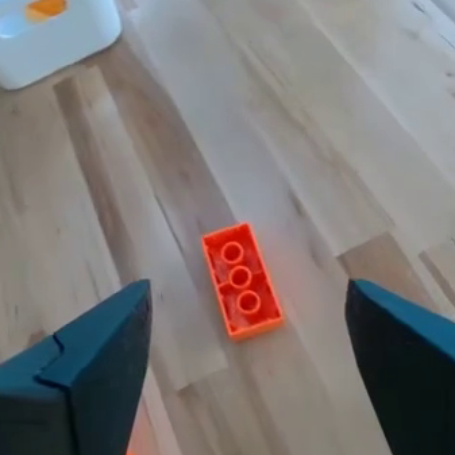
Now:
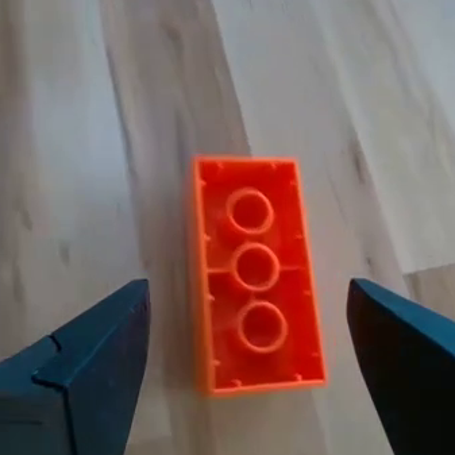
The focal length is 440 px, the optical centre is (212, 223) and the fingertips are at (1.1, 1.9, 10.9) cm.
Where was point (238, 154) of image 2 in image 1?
[223, 227]
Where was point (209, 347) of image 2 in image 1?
[225, 316]
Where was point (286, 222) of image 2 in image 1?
[250, 252]
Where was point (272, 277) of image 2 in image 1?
[248, 279]
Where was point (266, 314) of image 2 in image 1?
[249, 296]
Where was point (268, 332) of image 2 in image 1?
[252, 303]
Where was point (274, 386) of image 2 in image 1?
[258, 326]
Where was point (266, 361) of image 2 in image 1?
[254, 317]
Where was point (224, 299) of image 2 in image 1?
[228, 295]
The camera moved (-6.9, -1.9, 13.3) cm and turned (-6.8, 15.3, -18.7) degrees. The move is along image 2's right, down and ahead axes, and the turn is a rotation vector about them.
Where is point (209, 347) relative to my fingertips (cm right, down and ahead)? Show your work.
Match in image 1: (225, 316)
Lens distortion: small
With the camera's turn undone = (225, 316) rotated by (6.8, -15.3, 18.7) degrees = (85, 245)
Parallax in x = 85 - 209 = -124 px
Pixels from centre = 85 - 212 = -127 px
Depth = (focal length * move right - pixels from centre * move ahead) / parallax = (440 * (-6.9) - (-127) * 13.3) / (-124) = (-3036 - (-1689.1)) / (-124) = -1346.9 / (-124) = 10.9 cm
Right of the camera = (x - centre x) * depth / focal length = (209 - 212) * 10.9 / 440 = -0.1 cm
Down from the camera = (y - centre y) * depth / focal length = (347 - 223) * 10.9 / 440 = 3.1 cm
Offset = (right, down, depth) - fingertips = (-0.1, 3.1, 10.9) - (1.1, 1.9, 10.9) = (-1.2, 1.2, 0.0) cm
Is that point where the fingertips would close? maybe
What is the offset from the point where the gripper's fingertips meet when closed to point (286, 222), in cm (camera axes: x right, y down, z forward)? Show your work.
Match in image 1: (250, 252)
Lens distortion: small
With the camera's turn undone = (250, 252) rotated by (6.8, -15.3, 18.7) degrees = (131, 192)
Parallax in x = 131 - 286 = -155 px
Pixels from centre = 131 - 212 = -81 px
Depth = (focal length * move right - pixels from centre * move ahead) / parallax = (440 * (-6.9) - (-81) * 13.3) / (-155) = (-3036 - (-1077.3)) / (-155) = -1958.7 / (-155) = 12.6 cm
Right of the camera = (x - centre x) * depth / focal length = (286 - 212) * 12.6 / 440 = 2.1 cm
Down from the camera = (y - centre y) * depth / focal length = (222 - 223) * 12.6 / 440 = 0.0 cm
Offset = (right, down, depth) - fingertips = (2.1, 0.0, 12.6) - (1.1, 1.9, 10.9) = (1.0, -1.9, 1.7) cm
Is that point where the fingertips would close? no
